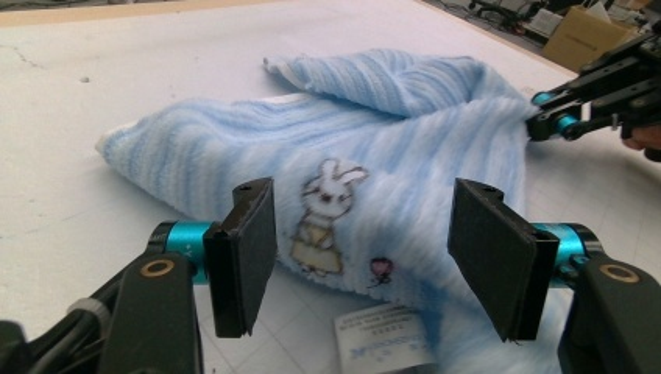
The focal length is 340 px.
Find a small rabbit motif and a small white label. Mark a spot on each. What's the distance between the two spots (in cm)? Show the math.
Small rabbit motif: at (312, 250), depth ≈ 12.7 cm
Small white label: at (379, 332), depth ≈ 14.3 cm
Gap across the image ≈ 4.7 cm
Depth gap = 14.3 - 12.7 = 1.6 cm
Distance = sqrt(gap across the image^2 + depth gap^2) = sqrt(4.7^2 + 1.6^2) = 5.0 cm
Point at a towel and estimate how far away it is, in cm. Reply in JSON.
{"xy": [351, 228], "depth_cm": 11.5}
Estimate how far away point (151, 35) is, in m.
0.298
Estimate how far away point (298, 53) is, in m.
0.332
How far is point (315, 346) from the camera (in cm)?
14.1
